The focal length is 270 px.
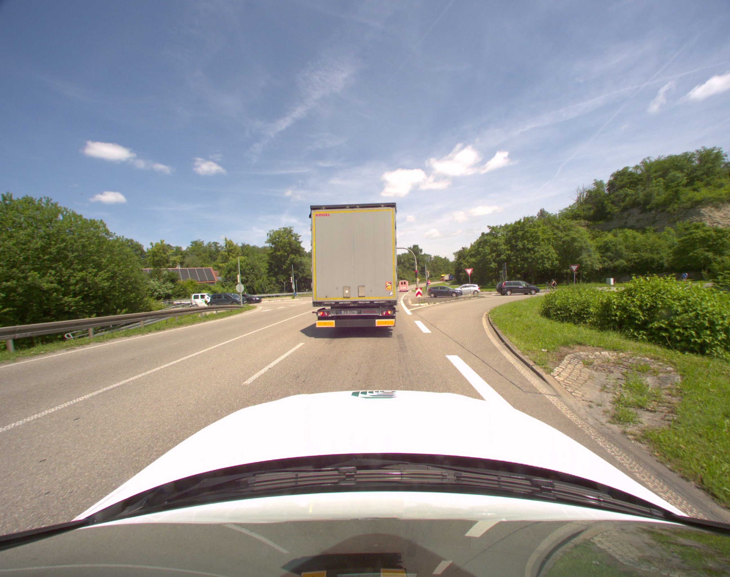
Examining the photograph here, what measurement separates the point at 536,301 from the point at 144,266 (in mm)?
28926

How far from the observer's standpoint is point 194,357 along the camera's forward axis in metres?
6.32

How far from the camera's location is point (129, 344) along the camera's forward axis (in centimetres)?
817

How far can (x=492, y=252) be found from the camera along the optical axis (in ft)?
168

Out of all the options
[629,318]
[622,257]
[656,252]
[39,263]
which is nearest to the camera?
[629,318]

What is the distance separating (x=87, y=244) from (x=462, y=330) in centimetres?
2077

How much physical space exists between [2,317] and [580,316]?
24791 millimetres

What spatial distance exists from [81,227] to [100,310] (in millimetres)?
5061

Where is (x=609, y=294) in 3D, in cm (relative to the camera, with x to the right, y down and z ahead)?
(631, 20, 719)

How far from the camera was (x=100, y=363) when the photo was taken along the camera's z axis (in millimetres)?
5982

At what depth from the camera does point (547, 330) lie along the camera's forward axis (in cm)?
707

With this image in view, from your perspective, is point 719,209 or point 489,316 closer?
point 489,316

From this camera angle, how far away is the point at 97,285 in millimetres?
16760

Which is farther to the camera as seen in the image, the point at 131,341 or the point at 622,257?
the point at 622,257

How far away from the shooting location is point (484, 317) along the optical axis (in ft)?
41.6

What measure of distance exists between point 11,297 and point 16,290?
37cm

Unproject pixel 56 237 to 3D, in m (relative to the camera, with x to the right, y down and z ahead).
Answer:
(-16.86, -2.61, 14.67)

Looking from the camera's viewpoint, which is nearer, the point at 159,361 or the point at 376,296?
the point at 159,361

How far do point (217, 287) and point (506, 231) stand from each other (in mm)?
61808

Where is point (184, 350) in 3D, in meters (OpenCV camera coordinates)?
(-4.88, 1.63, 7.16)

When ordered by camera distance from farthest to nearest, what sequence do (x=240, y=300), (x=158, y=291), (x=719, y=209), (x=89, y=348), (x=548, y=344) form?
(x=719, y=209)
(x=158, y=291)
(x=240, y=300)
(x=89, y=348)
(x=548, y=344)

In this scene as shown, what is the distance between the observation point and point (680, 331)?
18.6 ft

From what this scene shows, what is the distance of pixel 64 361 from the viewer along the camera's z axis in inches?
243
